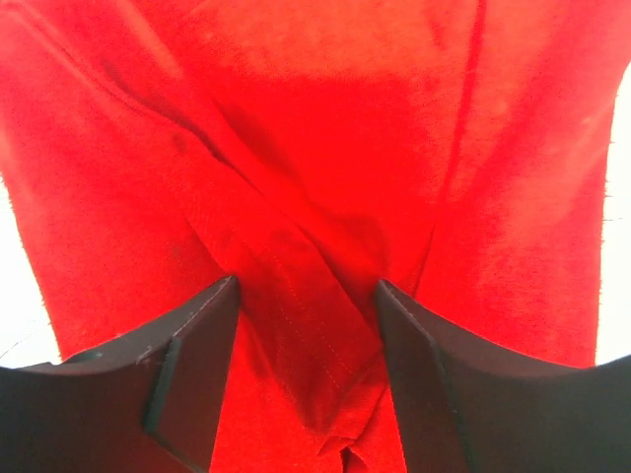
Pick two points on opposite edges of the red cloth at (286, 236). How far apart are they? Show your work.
Actual size ≈ 22.1 cm
Edges: (22, 236), (599, 236)
Size in the image = 599 − 22 = 577 px
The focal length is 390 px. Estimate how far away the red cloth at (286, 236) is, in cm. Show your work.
Depth = focal length × actual size / size in the image = 390 × 22.1 / 577 = 14.9 cm
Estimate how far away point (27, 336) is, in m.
0.167
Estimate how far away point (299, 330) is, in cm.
14.9
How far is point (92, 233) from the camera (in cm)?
15.1
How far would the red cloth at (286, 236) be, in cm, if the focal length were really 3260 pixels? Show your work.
Depth = focal length × actual size / size in the image = 3260 × 22.1 / 577 = 124.9 cm
